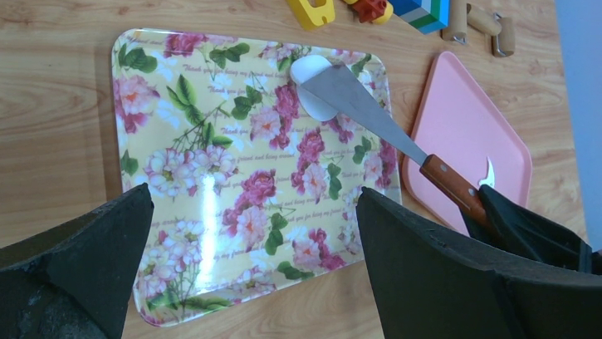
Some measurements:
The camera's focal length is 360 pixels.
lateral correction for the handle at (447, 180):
right
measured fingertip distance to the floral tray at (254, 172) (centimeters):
16.2
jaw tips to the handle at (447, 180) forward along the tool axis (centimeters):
9.4
